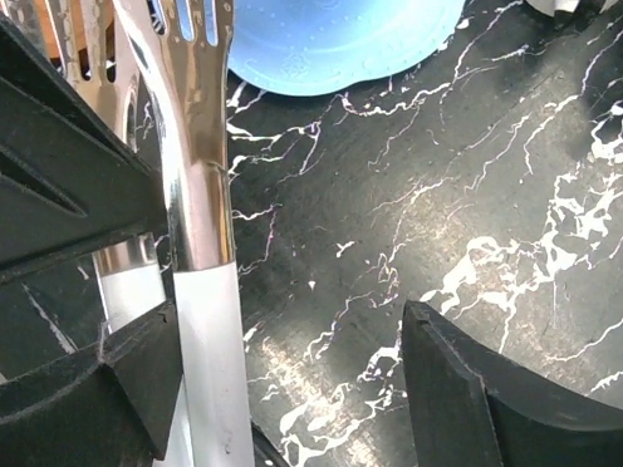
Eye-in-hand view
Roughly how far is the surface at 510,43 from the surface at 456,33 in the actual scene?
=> The estimated distance from the surface at 456,33 to the surface at 510,43 is 0.039 m.
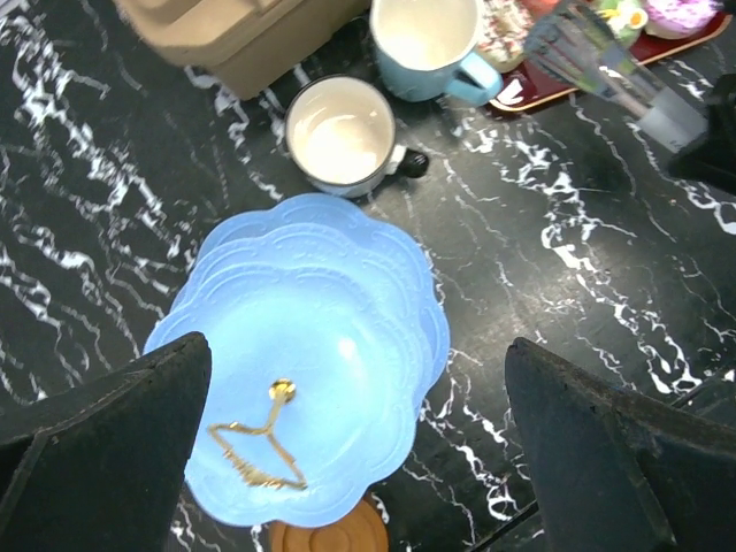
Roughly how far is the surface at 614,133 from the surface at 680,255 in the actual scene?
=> The estimated distance from the surface at 680,255 to the surface at 614,133 is 0.135 m.
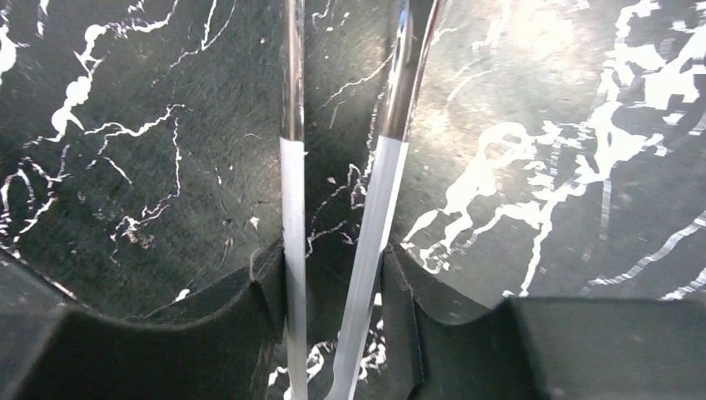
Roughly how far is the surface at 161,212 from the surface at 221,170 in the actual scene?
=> The estimated distance from the surface at 221,170 to the surface at 161,212 is 0.038 m.
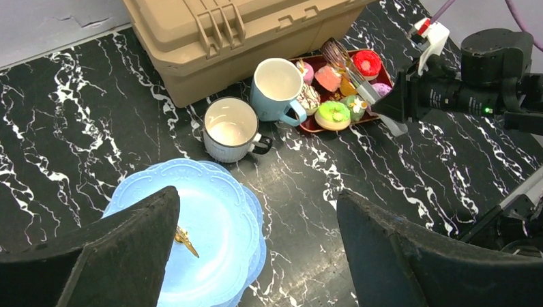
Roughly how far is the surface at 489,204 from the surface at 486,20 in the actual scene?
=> The estimated distance from the surface at 486,20 to the surface at 489,204 is 0.433 m.
